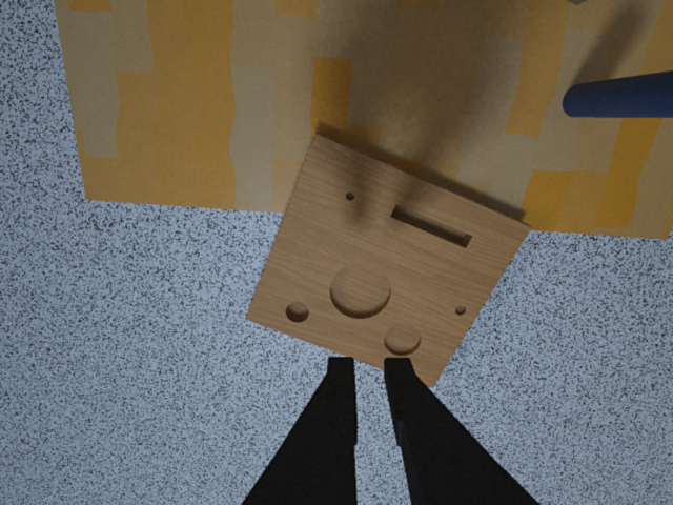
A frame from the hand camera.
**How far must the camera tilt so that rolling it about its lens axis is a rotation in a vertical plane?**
roughly 70 deg

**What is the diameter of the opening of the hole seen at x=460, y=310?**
roughly 0.3 inches

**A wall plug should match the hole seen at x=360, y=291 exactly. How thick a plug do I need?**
roughly 1.5 inches

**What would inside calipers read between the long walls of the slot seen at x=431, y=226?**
roughly 0.3 inches

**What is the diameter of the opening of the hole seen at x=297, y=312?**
roughly 0.6 inches

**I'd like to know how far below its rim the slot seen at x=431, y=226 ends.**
roughly 0.4 inches

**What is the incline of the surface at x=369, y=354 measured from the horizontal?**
roughly 0 deg

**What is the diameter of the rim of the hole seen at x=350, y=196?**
roughly 0.2 inches

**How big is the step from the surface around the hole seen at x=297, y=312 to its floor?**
roughly 0.3 inches

